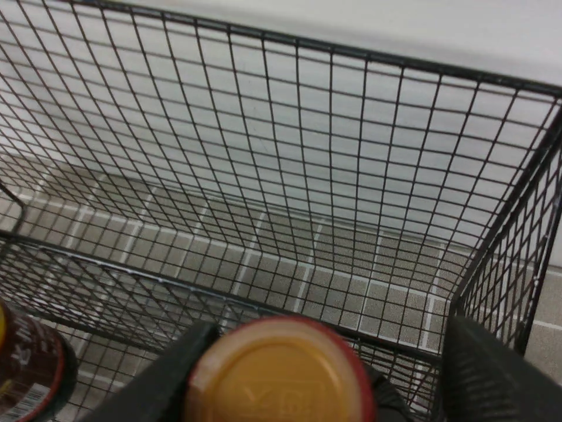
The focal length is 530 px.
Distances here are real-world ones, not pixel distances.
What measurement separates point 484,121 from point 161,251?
0.918 feet

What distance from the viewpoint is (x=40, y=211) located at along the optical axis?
49.7 cm

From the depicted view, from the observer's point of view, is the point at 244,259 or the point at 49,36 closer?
the point at 49,36

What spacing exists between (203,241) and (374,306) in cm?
15.3

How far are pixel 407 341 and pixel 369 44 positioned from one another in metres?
0.22

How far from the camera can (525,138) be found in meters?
0.29

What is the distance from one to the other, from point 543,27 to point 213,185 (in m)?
0.30

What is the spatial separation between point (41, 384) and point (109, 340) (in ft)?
0.37

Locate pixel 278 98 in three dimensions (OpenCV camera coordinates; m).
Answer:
(-0.001, -0.067, 0.320)

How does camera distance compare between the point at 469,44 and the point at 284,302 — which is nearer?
the point at 469,44

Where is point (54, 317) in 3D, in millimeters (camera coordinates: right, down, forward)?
(-181, 85, 439)

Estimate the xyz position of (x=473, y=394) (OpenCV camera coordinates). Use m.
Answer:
(0.036, 0.034, 0.096)

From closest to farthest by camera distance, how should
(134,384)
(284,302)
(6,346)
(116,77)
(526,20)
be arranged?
(134,384) < (526,20) < (6,346) < (116,77) < (284,302)

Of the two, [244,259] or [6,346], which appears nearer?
[6,346]

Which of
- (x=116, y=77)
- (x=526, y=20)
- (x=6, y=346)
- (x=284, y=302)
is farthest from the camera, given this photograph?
(x=284, y=302)

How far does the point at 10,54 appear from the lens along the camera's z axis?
353mm

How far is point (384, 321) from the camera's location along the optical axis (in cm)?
39.3

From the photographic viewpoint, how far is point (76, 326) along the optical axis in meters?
0.43

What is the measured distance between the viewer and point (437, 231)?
41.7 centimetres

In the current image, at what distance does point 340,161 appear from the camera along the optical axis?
356 millimetres

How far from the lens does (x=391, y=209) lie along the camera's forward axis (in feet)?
1.32

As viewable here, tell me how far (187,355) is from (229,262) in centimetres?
33.8

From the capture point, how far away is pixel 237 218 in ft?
1.50
